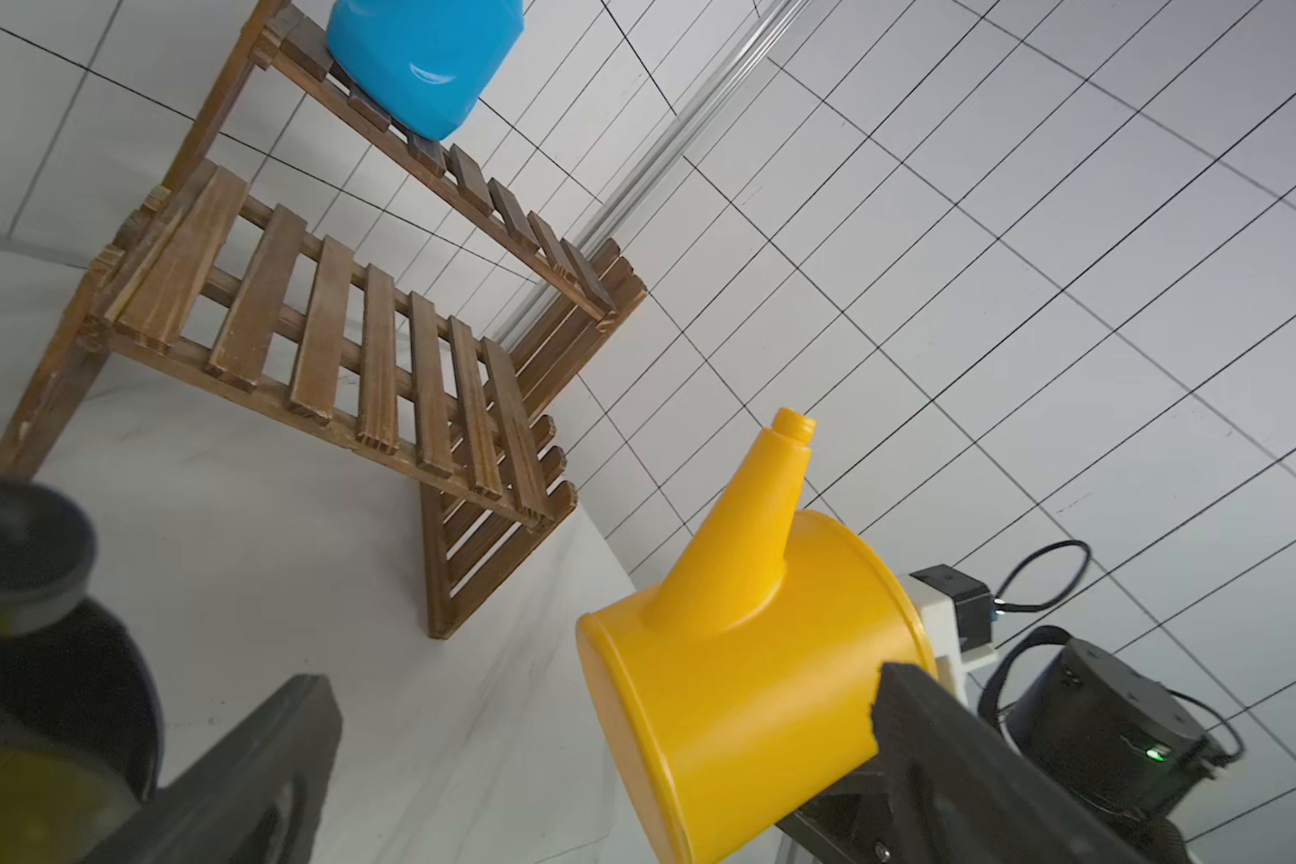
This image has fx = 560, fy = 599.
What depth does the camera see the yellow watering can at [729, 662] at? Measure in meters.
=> 0.177 meters.
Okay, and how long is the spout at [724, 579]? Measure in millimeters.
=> 69 millimeters.
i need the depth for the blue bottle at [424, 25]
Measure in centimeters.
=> 32.0 centimeters.
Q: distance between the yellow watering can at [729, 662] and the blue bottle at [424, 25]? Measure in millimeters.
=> 336 millimeters.
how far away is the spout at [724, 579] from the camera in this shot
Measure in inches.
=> 7.2 inches.
